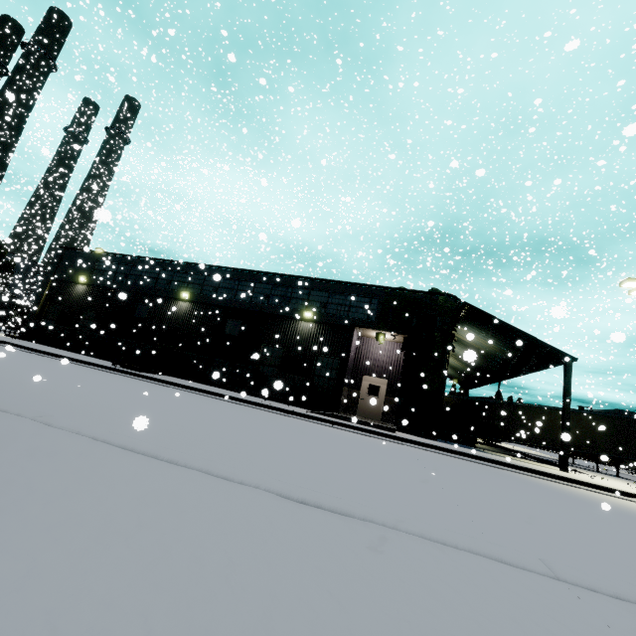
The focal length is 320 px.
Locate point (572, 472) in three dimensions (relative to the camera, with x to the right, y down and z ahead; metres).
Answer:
(12.60, 7.64, 15.72)

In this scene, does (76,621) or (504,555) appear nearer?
(76,621)

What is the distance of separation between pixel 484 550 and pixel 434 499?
287 centimetres

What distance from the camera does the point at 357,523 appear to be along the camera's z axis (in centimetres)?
280

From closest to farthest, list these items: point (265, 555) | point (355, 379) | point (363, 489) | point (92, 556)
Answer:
point (92, 556) → point (265, 555) → point (363, 489) → point (355, 379)

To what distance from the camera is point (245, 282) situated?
21469 mm

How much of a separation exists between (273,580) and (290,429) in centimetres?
868

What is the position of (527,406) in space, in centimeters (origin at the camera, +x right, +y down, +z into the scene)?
(1498, 637, 2277)

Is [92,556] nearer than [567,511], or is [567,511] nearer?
[92,556]

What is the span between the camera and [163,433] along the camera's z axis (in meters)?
5.66

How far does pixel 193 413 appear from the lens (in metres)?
8.78

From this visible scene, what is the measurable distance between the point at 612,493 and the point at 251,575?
16.2 meters

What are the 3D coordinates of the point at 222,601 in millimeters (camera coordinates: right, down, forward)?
(-439, 1300, 1457)

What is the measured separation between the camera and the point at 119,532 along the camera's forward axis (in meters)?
1.84

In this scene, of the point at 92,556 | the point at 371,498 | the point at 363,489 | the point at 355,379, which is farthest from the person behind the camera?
the point at 355,379

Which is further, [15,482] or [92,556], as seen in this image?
[15,482]

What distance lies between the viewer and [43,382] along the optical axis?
8.49 metres

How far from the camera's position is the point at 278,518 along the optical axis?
2496 mm

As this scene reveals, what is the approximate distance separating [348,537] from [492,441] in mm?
41053

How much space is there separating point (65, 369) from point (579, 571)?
16372 millimetres

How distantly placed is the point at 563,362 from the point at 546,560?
1733 centimetres

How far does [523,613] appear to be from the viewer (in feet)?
6.33

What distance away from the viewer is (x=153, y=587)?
57.7 inches
